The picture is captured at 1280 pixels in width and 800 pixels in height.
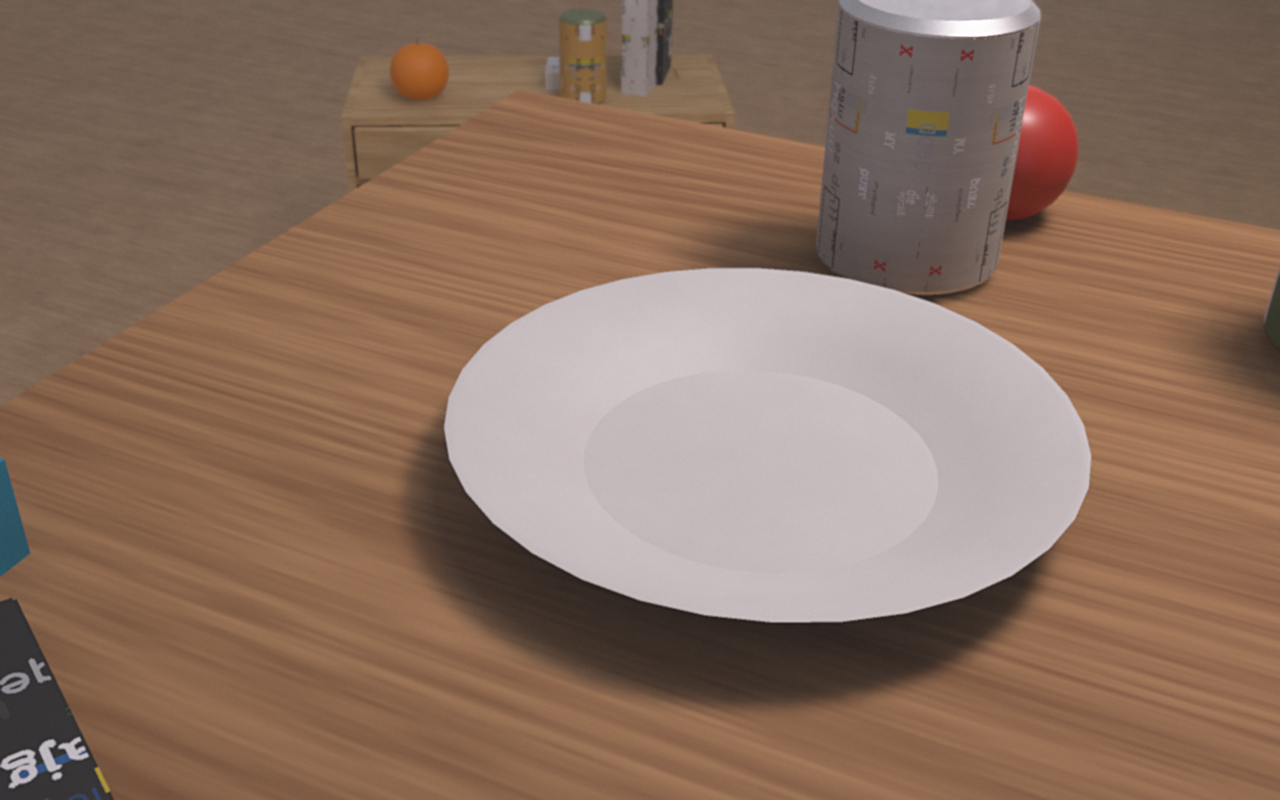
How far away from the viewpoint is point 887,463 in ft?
1.440

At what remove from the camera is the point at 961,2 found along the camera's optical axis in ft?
1.655

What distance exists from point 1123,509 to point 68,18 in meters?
3.834

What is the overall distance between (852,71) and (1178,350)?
0.159m

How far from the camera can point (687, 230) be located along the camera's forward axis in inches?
23.33

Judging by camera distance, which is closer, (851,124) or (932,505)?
(932,505)

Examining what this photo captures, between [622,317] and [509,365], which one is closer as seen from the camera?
[509,365]

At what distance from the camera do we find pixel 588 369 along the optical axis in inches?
18.60

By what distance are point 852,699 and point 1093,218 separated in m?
0.334

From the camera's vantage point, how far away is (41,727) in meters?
0.323

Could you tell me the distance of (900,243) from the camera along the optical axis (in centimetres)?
52.7

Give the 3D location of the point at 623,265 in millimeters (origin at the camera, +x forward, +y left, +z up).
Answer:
(563, 7, 55)

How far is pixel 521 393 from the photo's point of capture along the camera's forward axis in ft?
1.477

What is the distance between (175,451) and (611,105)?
1566 millimetres

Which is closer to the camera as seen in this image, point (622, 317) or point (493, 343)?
point (493, 343)

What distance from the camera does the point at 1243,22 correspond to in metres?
3.871

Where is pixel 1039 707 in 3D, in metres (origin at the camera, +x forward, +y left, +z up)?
(0.354, -0.102, -0.079)

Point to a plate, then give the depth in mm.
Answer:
(767, 445), 446 mm
